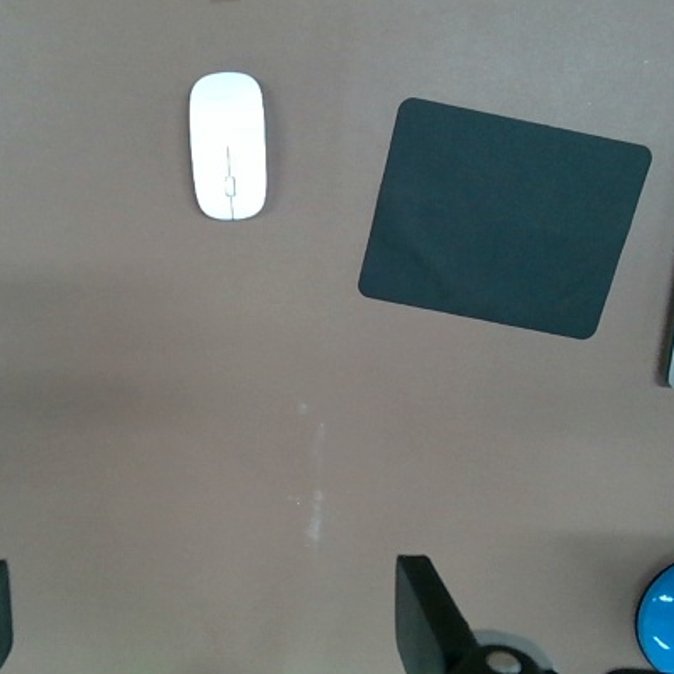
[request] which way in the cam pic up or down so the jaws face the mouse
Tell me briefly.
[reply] In the picture, up.
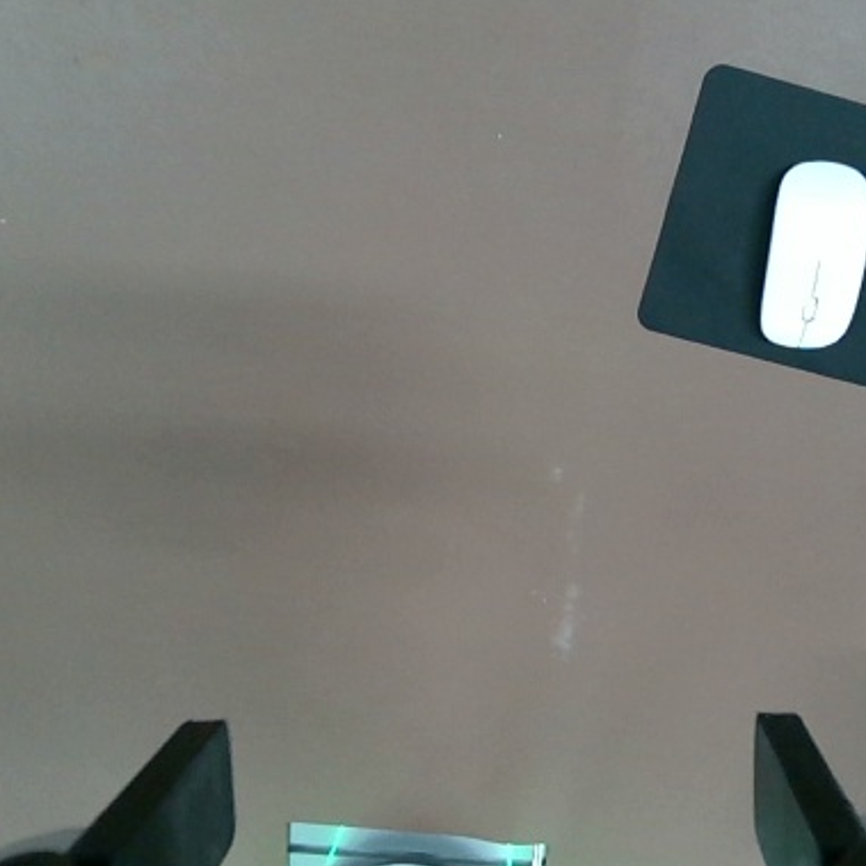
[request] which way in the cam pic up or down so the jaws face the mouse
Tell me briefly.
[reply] In the picture, up.
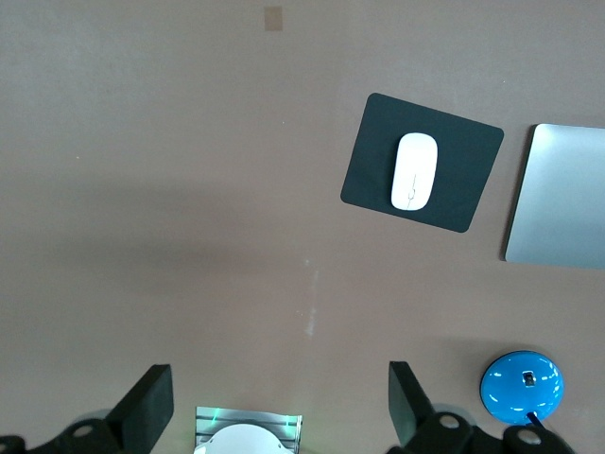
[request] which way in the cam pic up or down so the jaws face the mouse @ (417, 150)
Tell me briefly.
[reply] In the picture, up.
